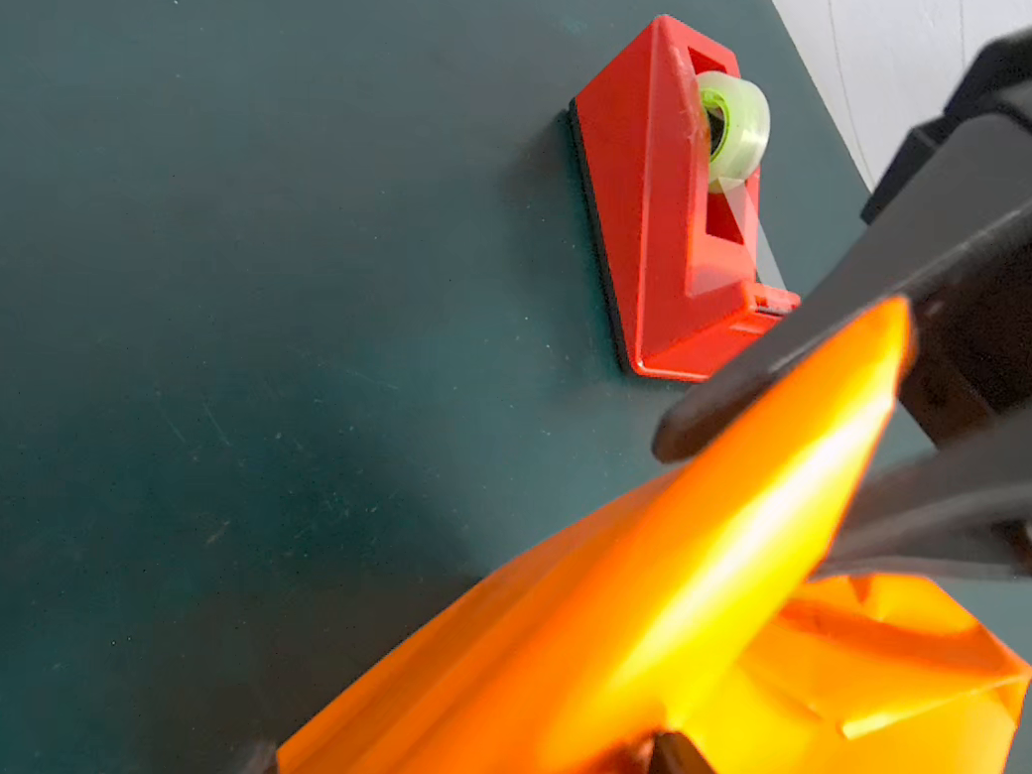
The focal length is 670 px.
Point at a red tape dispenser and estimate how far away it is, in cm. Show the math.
Position in the image: (672, 120)
Edges: (593, 217), (758, 183)
Size in pixels = √((758 − 593)² + (217 − 183)²) = 168 px
Physical size ≈ 7.7 cm
Depth = focal length × physical size ÷ size in pixels = 670 × 7.7 ÷ 168 = 30.7 cm
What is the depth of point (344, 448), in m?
0.224
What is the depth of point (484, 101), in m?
0.321
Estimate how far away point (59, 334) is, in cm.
18.5
